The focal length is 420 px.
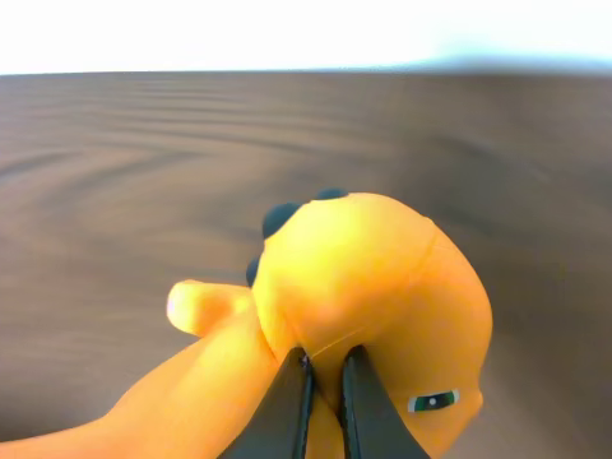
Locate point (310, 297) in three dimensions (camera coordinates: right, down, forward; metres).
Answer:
(0.001, 0.015, 0.092)

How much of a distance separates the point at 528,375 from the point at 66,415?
0.811 feet

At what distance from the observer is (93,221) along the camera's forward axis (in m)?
0.27

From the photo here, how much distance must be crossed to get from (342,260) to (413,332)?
0.02 metres

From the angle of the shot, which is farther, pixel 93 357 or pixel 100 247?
pixel 100 247

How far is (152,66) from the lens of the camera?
289 millimetres

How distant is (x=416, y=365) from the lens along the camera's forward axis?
0.09m

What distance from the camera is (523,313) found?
21.2 centimetres

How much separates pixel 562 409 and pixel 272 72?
10.31 inches

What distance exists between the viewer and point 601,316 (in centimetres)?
20.5

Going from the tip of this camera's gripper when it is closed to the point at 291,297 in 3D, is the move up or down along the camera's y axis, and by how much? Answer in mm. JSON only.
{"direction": "up", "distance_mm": 19}

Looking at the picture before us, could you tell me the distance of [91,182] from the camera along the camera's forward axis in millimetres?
278

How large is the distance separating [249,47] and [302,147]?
0.07 metres

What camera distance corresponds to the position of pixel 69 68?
29.9 centimetres

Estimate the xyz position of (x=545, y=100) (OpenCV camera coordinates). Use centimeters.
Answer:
(14.8, -8.0, 24.7)

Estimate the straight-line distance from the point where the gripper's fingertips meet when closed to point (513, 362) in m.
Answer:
0.15

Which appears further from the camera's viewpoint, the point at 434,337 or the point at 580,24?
the point at 580,24

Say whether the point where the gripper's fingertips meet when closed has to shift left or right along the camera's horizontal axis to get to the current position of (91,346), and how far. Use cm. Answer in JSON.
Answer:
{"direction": "left", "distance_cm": 12.8}

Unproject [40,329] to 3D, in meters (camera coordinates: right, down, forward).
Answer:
(-0.158, 0.059, 0.251)

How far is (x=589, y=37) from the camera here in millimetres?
224

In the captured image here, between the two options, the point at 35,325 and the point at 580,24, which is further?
the point at 35,325

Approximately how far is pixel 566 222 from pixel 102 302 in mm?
271

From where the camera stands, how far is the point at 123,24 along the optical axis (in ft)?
0.83

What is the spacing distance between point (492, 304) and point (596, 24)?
0.16 m

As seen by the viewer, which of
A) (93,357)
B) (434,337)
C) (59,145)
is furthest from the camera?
(59,145)

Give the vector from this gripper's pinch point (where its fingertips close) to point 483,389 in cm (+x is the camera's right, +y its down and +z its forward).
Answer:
(8.6, 4.6, 10.9)

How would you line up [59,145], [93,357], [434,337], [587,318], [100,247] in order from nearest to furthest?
[434,337], [587,318], [93,357], [100,247], [59,145]
